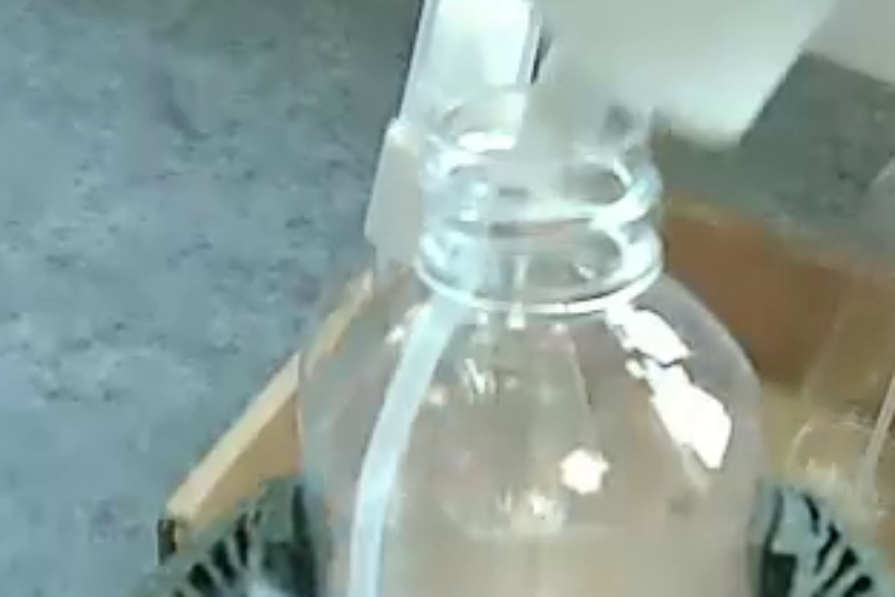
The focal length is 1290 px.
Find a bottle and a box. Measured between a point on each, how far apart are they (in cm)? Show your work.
Bottle: pixel (537, 431), depth ~ 10.9 cm
Box: pixel (773, 282), depth ~ 34.5 cm
Difference in the image plane ~ 5.9 cm
Depth difference = 34.5 - 10.9 = 23.6 cm
Distance = sqrt(difference in the image plane**2 + depth difference**2) = sqrt(5.9**2 + 23.6**2) = 24.3 cm
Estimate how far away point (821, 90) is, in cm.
47.7
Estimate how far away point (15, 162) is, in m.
0.375
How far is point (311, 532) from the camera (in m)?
0.116
